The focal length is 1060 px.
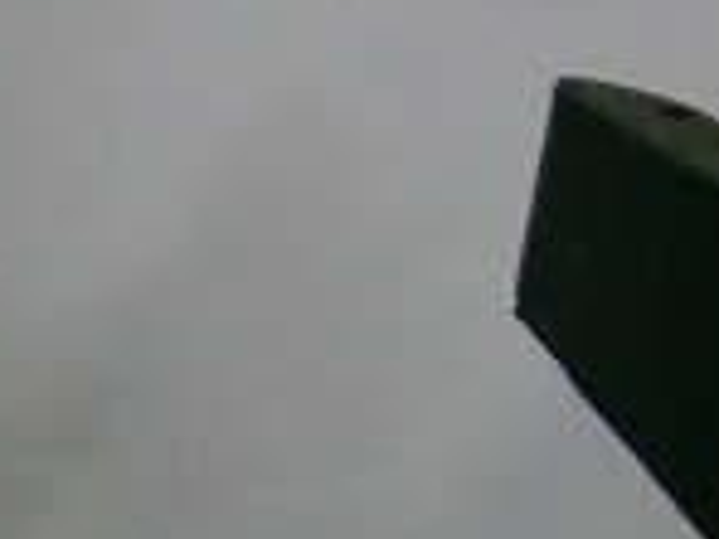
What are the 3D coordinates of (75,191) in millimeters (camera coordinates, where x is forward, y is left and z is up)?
(162, 45, 12)

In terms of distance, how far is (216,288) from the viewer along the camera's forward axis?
16.1 cm

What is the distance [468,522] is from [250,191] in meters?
0.059

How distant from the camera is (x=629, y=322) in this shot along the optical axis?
103 millimetres

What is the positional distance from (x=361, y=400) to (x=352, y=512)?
1.6 centimetres

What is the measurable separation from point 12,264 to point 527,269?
0.255ft

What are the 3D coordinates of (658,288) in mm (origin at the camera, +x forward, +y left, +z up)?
(99, -25, -2)

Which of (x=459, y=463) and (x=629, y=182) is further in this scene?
(x=459, y=463)

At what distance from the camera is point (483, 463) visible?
161 mm

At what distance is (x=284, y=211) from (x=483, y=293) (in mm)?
33

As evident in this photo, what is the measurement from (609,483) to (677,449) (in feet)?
0.226

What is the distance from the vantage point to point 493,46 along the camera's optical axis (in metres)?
0.190

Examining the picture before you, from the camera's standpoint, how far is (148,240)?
0.161 m

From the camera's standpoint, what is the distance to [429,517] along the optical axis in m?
0.156

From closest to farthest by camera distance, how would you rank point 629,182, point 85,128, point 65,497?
point 629,182
point 65,497
point 85,128

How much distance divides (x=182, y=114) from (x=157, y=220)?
20mm

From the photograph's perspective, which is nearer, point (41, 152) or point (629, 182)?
point (629, 182)

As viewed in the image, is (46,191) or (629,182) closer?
(629,182)

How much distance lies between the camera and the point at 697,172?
0.094 metres

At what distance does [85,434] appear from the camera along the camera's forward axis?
0.148 meters

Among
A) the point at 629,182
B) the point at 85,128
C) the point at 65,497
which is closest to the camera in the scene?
the point at 629,182

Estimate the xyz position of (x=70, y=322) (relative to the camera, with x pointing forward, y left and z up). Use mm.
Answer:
(153, 43, -8)

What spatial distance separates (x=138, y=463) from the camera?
14.8 centimetres
